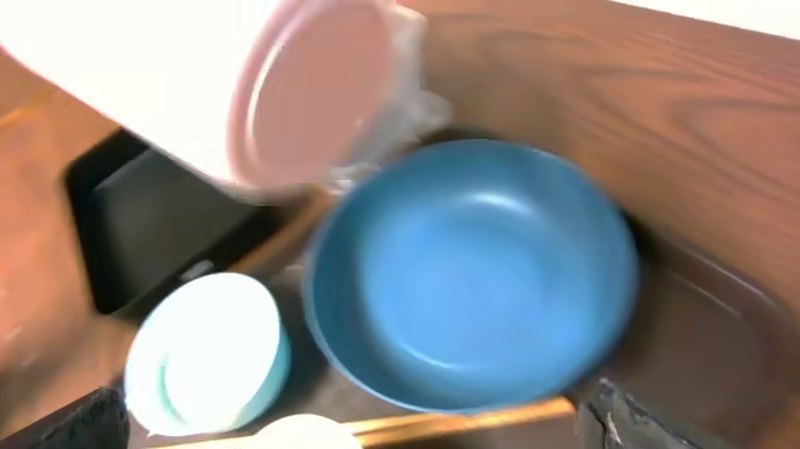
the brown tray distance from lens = 26.2 centimetres
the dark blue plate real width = 20.0 centimetres
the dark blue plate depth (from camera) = 33.7 centimetres
